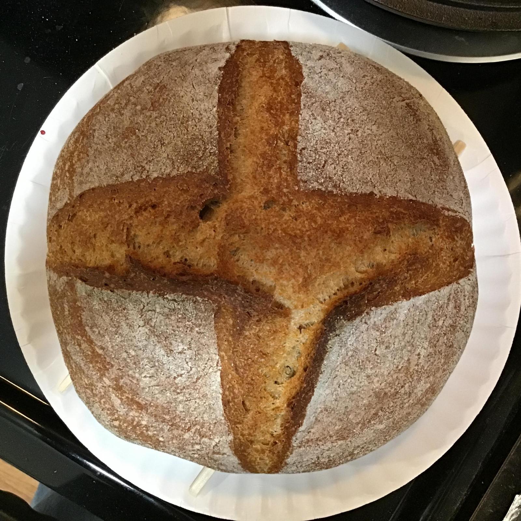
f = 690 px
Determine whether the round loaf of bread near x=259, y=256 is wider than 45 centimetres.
no
